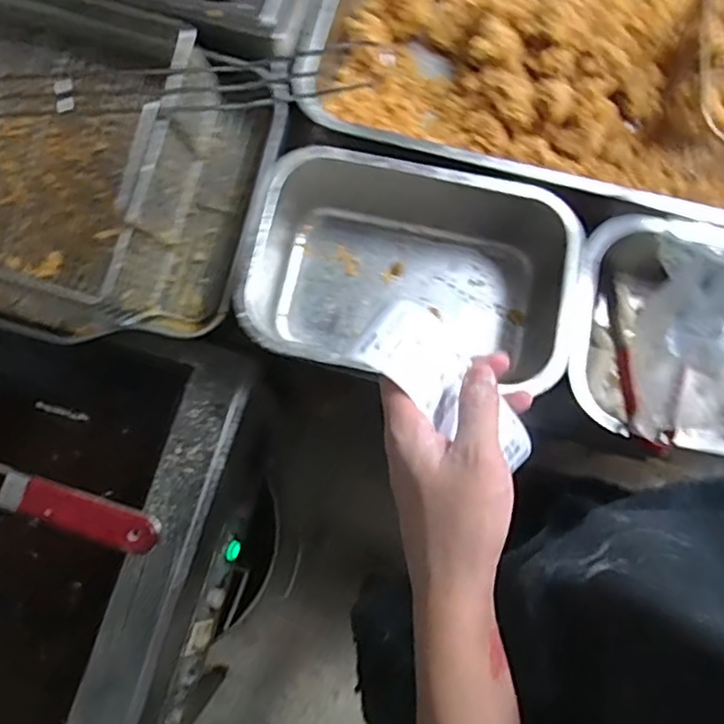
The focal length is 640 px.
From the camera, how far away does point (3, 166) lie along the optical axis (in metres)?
0.665

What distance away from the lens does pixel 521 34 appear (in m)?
0.727

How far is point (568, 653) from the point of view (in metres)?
0.361

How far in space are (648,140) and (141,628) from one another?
0.745 m

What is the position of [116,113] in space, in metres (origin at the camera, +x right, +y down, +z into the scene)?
(-0.252, -0.255, 0.657)

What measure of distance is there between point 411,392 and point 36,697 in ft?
2.209

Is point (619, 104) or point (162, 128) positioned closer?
point (162, 128)

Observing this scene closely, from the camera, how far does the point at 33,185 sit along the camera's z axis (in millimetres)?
666

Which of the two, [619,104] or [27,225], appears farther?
[619,104]

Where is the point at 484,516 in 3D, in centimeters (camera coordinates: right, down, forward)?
(6.1, 7.7, 31.7)

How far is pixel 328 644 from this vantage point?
1427mm

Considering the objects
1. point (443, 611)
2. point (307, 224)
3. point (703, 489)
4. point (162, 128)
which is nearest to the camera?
point (443, 611)

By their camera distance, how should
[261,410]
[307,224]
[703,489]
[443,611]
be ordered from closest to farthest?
[443,611]
[703,489]
[307,224]
[261,410]

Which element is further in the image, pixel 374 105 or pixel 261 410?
pixel 261 410

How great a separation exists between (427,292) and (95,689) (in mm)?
510

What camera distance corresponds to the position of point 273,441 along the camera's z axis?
1.066m

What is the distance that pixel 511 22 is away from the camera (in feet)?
2.351

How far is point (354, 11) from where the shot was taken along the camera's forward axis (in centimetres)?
76.2

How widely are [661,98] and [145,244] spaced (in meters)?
0.598

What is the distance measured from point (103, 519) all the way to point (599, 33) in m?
0.728

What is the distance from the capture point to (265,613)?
141.0cm

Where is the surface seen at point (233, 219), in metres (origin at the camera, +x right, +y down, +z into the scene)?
(-0.131, -0.145, 0.652)

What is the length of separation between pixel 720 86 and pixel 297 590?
1234 mm
